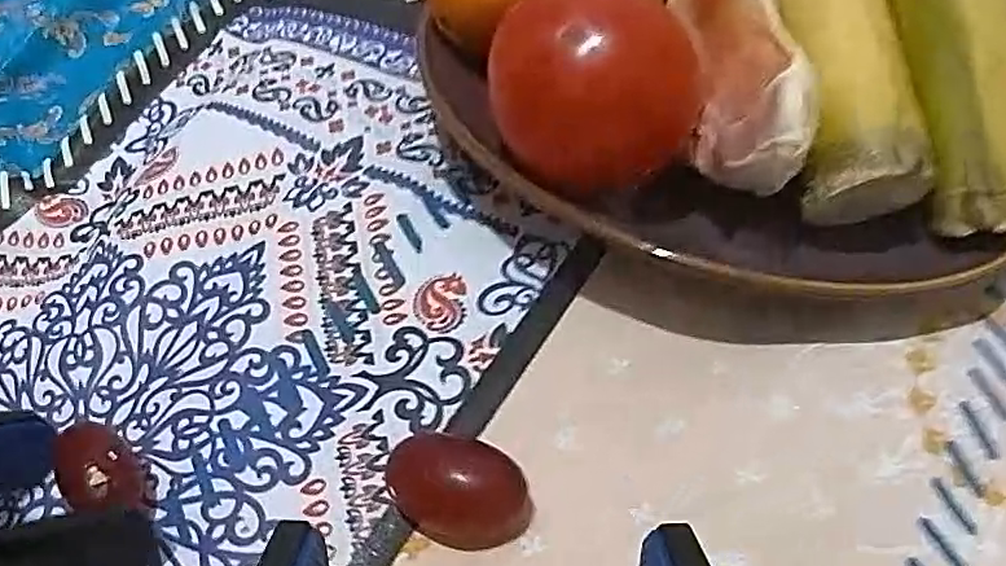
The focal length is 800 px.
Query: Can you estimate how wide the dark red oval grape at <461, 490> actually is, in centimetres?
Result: 2.8 cm.
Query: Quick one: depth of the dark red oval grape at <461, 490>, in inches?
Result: 5.8 in.
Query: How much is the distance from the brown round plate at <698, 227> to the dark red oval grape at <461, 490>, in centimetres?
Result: 8.3 cm.
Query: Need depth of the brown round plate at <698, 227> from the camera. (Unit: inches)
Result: 7.1 in.
